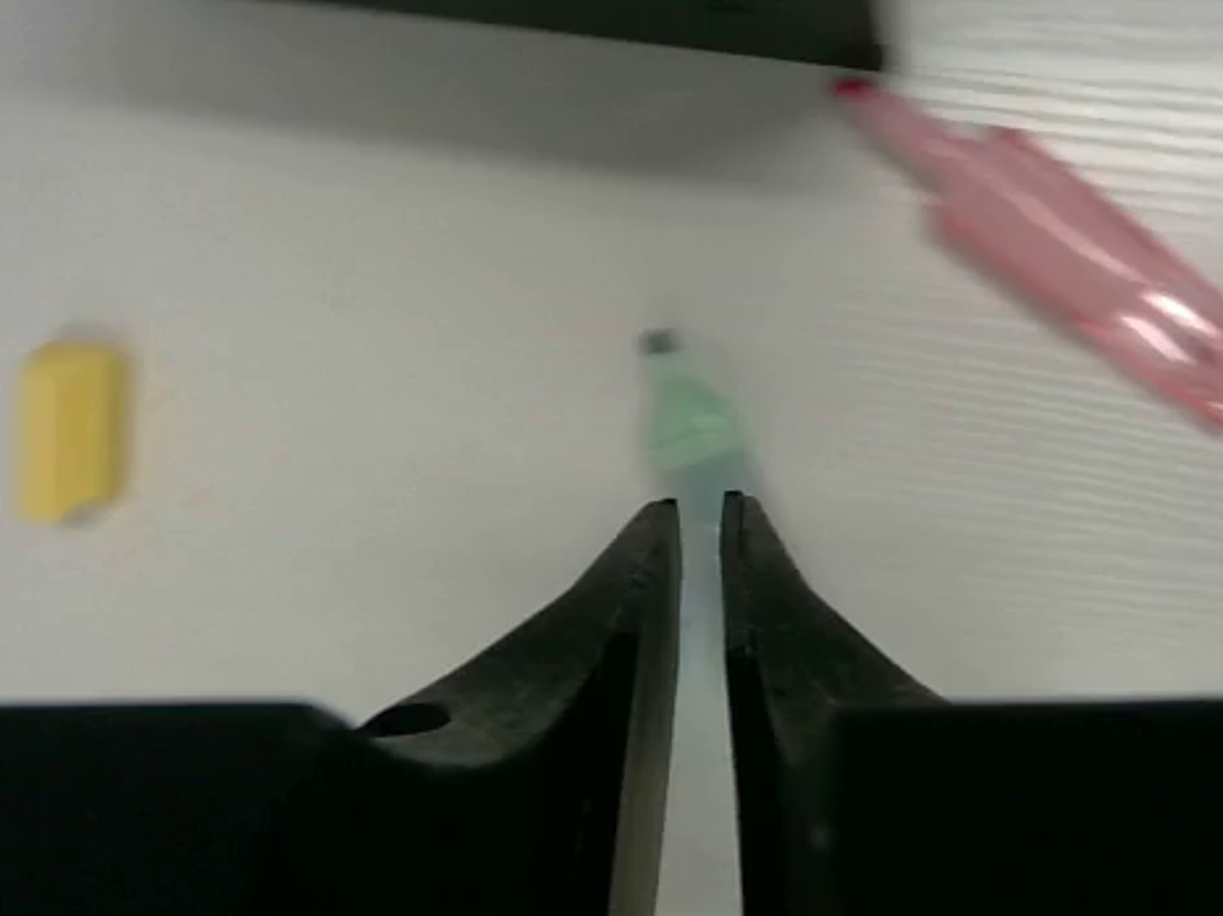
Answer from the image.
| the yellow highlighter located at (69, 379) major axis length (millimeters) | 45 |
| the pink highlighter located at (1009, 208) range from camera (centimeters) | 22.4 |
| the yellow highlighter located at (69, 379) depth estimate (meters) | 0.256 |
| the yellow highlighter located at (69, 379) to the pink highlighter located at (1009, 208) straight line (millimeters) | 231 |
